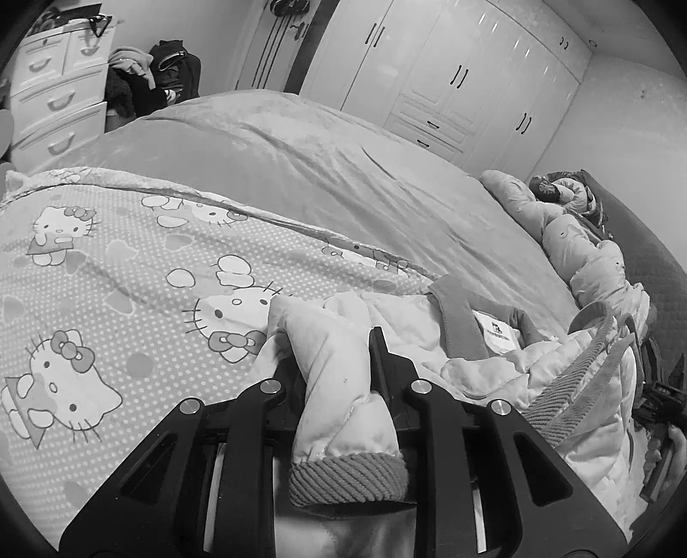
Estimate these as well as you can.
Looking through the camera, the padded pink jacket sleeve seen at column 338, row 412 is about 0.068 m away.
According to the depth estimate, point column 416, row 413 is 0.071 m from the camera.
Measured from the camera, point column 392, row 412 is 0.071 m away.
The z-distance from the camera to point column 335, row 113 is 1.105 m.
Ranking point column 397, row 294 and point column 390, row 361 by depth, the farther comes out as point column 397, row 294.
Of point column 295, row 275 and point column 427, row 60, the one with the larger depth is point column 427, row 60.
